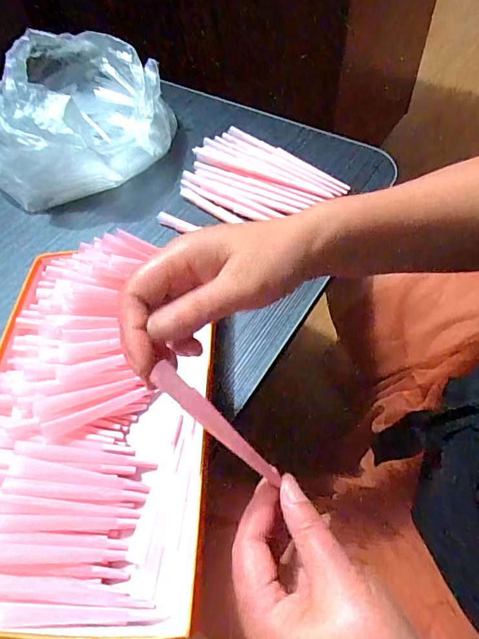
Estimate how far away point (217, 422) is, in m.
0.242
